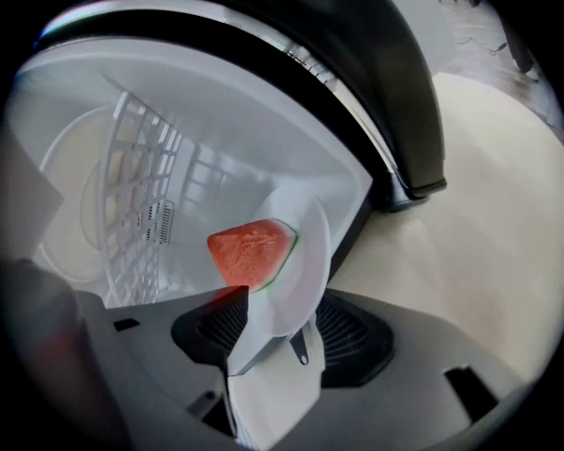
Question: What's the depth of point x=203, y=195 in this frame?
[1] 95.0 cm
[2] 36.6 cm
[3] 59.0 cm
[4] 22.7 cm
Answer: 4

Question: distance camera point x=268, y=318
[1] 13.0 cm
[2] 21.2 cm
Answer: 1

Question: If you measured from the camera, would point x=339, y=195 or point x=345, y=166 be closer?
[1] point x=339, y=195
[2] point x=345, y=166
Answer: 2

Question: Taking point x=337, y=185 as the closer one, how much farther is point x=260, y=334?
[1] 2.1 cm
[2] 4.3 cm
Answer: 2

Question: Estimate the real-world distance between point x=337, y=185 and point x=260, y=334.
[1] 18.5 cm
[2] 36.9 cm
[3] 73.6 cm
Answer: 1

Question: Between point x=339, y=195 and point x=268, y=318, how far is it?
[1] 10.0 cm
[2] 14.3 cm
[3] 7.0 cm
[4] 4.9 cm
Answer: 2

